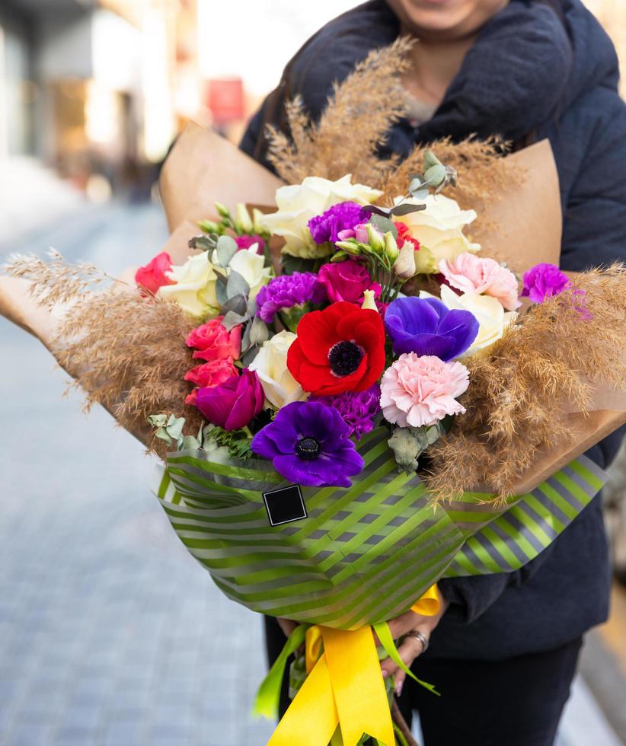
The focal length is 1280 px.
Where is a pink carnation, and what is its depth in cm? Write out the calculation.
Position in the image: (422, 390)
Edges: (380, 401), (468, 377)
Size in the image = √((468 - 380)² + (401 - 377)²) = 91 px
True size ≈ 6.9 cm
Distance from the camera = focal length · true size / size in the image = 1280 · 6.9 / 91 = 97.1 cm
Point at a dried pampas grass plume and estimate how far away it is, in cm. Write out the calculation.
Position in the image: (346, 124)
Edges: (286, 180), (413, 42)
Size in the image = √((413 - 286)² + (180 - 42)²) = 188 px
True size ≈ 17.1 cm
Distance from the camera = focal length · true size / size in the image = 1280 · 17.1 / 188 = 116.4 cm
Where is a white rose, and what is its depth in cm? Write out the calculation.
Position in the image: (311, 207)
Edges: (273, 233), (362, 184)
Size in the image = √((362 - 273)² + (233 - 184)²) = 102 px
True size ≈ 8.6 cm
Distance from the camera = focal length · true size / size in the image = 1280 · 8.6 / 102 = 107.9 cm
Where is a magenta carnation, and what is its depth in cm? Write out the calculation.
Position in the image: (288, 294)
Edges: (257, 306), (317, 282)
Size in the image = √((317 - 257)² + (306 - 282)²) = 65 px
True size ≈ 5.3 cm
Distance from the camera = focal length · true size / size in the image = 1280 · 5.3 / 65 = 104.4 cm
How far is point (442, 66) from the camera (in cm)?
134.3
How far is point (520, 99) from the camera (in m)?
1.211
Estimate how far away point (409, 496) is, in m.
1.028
